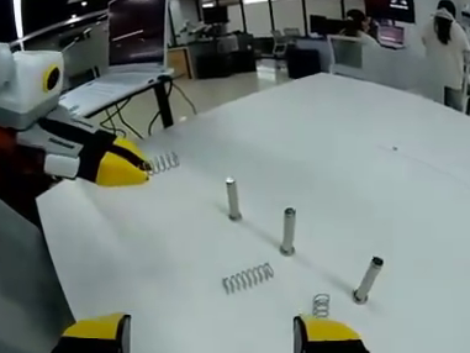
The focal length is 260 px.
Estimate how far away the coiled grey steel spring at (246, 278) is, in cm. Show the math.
Real size: about 5.6 cm
Opposite edges: (223, 287), (273, 269)
Size in the image = sqrt((273 - 223)^2 + (287 - 269)^2) = 53 px
Distance from the camera = focal length * real size / size in the image = 260 * 5.6 / 53 = 27.5 cm
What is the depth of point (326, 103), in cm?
65.5
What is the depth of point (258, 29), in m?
4.75
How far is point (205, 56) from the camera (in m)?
4.53
